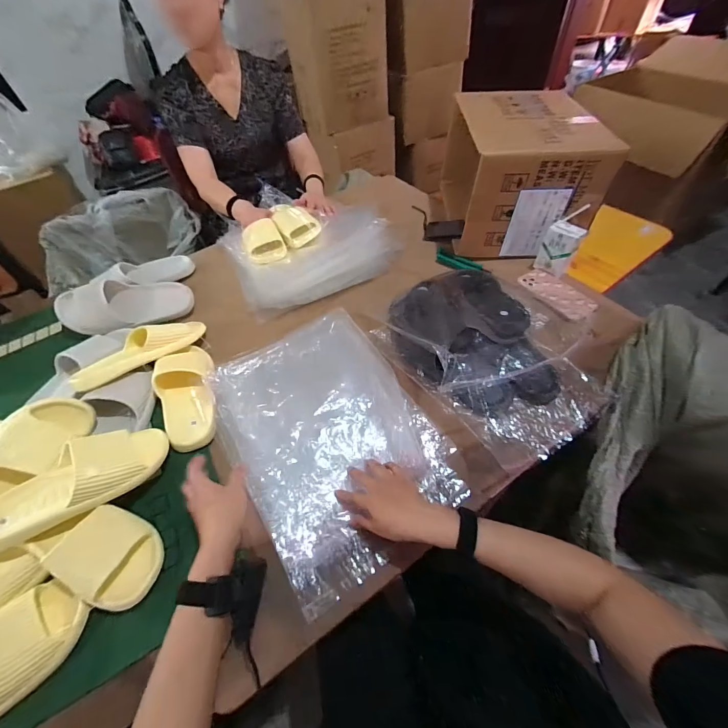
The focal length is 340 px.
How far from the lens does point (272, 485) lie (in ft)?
1.75

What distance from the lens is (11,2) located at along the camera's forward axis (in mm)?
1401

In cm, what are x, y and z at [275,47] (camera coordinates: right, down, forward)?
(-46.7, -167.4, 177.9)

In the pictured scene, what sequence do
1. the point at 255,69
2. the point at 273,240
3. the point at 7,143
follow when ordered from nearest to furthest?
1. the point at 273,240
2. the point at 255,69
3. the point at 7,143

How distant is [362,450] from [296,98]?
1856 millimetres

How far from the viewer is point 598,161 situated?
23.81 inches

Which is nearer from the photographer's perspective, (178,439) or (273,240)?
(178,439)

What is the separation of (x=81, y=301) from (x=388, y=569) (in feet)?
2.73

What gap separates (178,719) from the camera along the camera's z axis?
300mm

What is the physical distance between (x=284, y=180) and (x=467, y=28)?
1131 mm

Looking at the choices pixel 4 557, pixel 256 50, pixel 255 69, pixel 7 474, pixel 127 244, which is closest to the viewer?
pixel 4 557

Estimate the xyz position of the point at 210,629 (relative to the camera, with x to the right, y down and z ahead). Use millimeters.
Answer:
(-158, 273, 346)

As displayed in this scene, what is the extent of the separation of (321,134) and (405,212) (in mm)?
1038

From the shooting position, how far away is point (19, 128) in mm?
1585

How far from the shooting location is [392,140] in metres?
1.68

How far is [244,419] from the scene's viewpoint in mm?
602

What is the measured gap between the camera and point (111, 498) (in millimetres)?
505

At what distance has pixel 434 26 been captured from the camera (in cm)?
144.9

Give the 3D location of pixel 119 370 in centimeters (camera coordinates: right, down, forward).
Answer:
(-46.0, 1.3, 63.2)

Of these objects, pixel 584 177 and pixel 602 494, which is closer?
pixel 602 494

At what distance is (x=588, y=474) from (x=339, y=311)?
21.26 inches

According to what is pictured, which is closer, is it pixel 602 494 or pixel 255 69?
pixel 602 494

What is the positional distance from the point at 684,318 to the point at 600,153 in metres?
0.32
